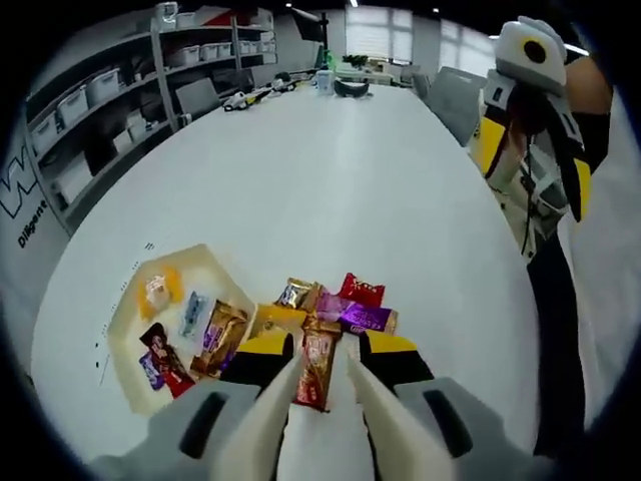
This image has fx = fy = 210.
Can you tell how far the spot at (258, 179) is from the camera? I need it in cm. 36.1 cm.
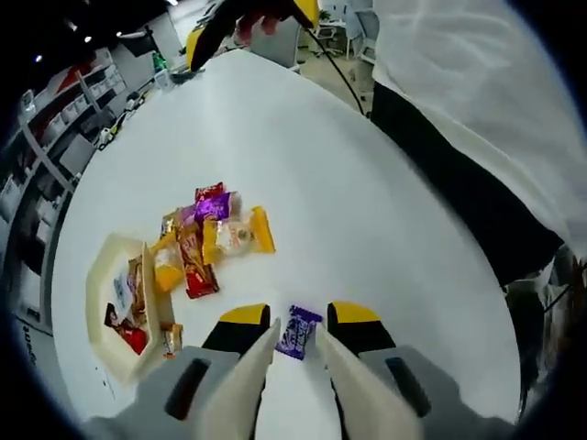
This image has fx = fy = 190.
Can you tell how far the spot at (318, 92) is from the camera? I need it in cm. 33.7 cm.
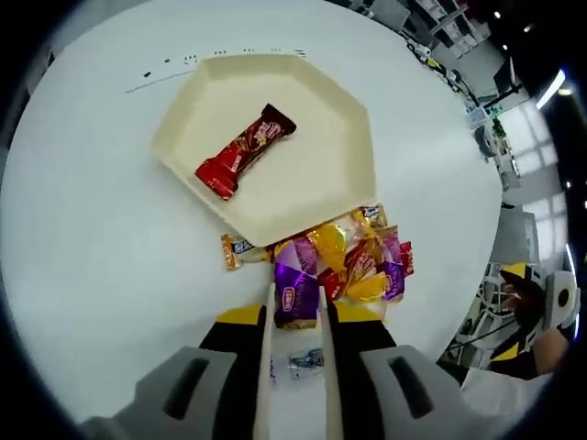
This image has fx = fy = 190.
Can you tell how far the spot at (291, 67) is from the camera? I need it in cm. 18.2 cm.
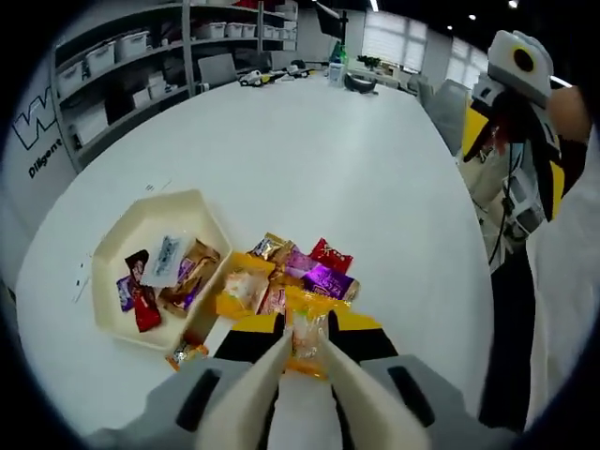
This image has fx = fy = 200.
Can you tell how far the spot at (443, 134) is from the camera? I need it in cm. 67.5 cm.
